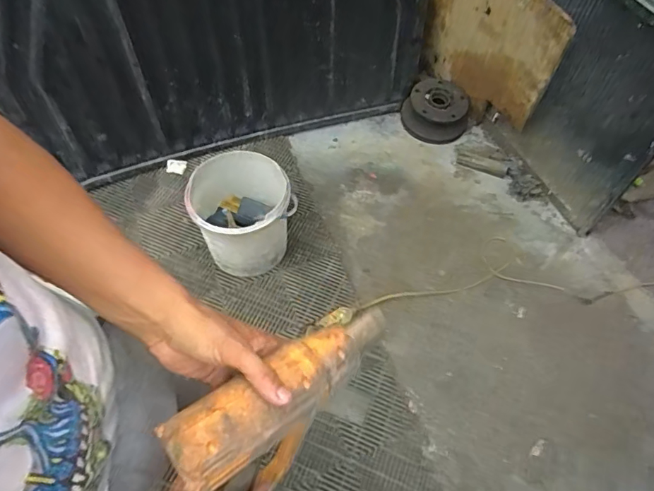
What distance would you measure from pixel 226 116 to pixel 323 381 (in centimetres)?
149.1

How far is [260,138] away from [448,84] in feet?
2.691

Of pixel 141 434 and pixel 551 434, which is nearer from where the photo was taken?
pixel 141 434

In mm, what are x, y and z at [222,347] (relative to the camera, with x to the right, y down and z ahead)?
(-89, 86, 428)

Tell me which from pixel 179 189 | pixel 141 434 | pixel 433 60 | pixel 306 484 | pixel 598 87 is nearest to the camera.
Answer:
pixel 141 434

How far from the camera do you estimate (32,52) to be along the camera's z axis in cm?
130.3

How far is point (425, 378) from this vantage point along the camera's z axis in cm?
144.7

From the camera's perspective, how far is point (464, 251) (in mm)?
1688

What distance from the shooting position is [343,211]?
5.704 feet

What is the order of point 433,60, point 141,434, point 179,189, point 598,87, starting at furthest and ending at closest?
point 433,60, point 179,189, point 598,87, point 141,434

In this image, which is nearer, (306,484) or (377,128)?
(306,484)

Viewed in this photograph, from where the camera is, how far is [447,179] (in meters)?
1.880

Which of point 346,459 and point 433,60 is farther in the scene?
point 433,60

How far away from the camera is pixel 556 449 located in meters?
1.340

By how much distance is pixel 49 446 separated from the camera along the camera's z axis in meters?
0.349

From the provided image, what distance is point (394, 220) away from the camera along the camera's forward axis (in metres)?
1.745

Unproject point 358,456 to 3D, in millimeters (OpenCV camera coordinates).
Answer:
(88, 557, 1322)

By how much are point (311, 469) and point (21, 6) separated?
4.636 ft

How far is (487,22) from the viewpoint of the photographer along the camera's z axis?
1.541 meters

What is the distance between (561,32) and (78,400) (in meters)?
1.463

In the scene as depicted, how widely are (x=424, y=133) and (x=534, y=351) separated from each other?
954 mm

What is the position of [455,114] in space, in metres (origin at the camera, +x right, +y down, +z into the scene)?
(0.522, -0.536, 1.853)

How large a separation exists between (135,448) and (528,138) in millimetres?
1716
